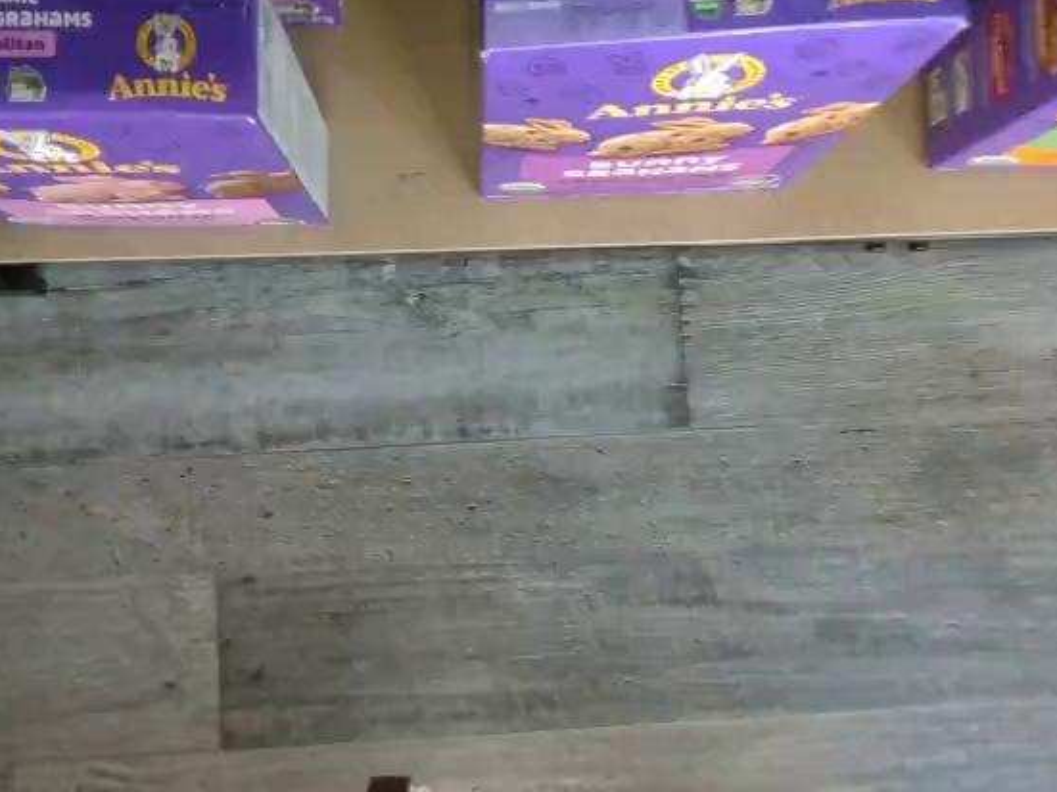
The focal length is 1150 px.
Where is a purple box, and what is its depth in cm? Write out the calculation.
Position in the image: (689, 39)
Endpoints: (481, 51), (962, 28)
Apparent size = √((962 − 481)² + (51 − 28)²) = 482 px
True size ≈ 13.8 cm
Distance = focal length × true size / apparent size = 1150 × 13.8 / 482 = 32.9 cm
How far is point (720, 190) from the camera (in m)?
0.52
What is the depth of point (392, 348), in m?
0.59
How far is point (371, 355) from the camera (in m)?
0.58
